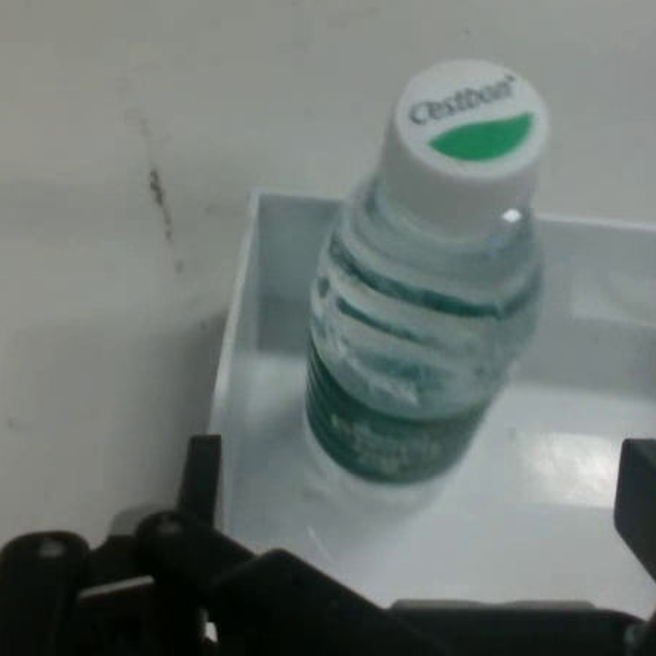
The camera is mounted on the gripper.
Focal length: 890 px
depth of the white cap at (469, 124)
8.0 inches
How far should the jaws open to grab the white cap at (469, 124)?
1.4 inches
